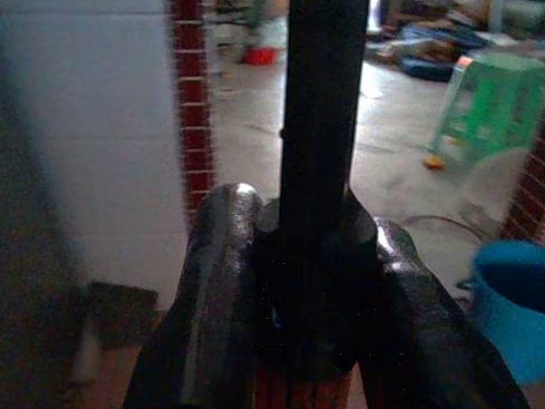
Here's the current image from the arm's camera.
Q: Distance of pixel [346, 370] from the lens?
(1) 9 cm
(2) 4 cm
A: (1)
Q: Distance of pixel [282, 385] from the lens?
(1) 3 cm
(2) 16 cm
(3) 5 cm
(4) 9 cm
A: (4)
Q: Distance of pixel [406, 278] from the lens?
(1) 7 cm
(2) 13 cm
A: (1)
Q: Distance of pixel [101, 77] from the lens?
(1) 86 cm
(2) 40 cm
(3) 182 cm
(4) 19 cm
A: (1)
Q: Distance of pixel [321, 292] from the lens?
(1) 7 cm
(2) 3 cm
(3) 13 cm
(4) 4 cm
A: (1)
Q: Distance of pixel [293, 86] from the lens? Roughly is fine.
A: 7 cm
